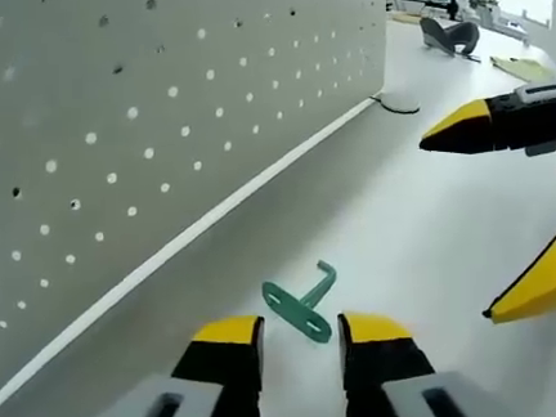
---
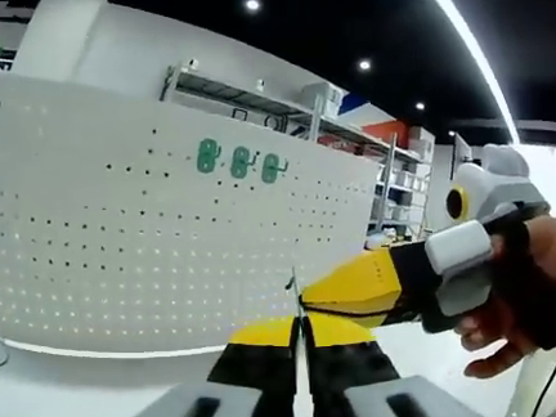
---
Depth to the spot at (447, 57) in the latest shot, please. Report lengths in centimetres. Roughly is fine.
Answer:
258 cm
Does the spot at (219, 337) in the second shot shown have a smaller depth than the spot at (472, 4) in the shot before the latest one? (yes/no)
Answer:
yes
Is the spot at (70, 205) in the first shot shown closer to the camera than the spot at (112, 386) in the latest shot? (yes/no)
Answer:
yes
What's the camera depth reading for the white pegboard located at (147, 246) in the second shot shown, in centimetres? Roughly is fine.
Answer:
33 cm
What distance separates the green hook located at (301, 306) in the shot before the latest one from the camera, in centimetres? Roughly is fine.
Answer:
12 cm
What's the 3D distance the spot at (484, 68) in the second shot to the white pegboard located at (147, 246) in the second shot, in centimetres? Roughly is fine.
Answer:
319 cm
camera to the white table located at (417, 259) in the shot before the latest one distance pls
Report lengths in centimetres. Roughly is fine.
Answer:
15 cm
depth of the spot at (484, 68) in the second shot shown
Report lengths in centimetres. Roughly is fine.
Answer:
194 cm
